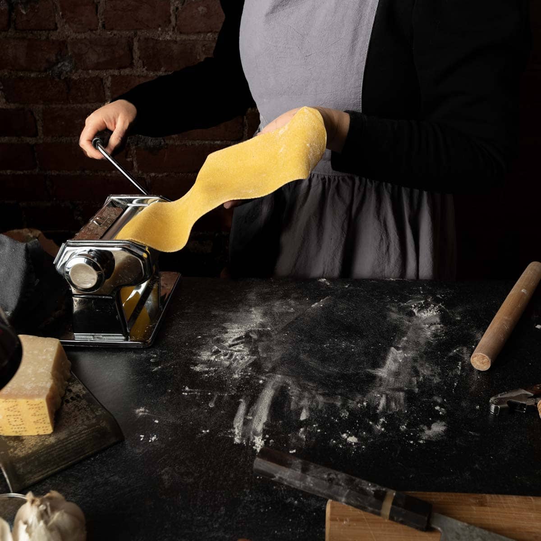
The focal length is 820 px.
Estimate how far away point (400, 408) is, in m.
0.820
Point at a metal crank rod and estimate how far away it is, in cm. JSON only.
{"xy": [116, 164], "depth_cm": 103.3}
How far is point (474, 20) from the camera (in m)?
0.902
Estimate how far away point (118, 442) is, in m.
0.782
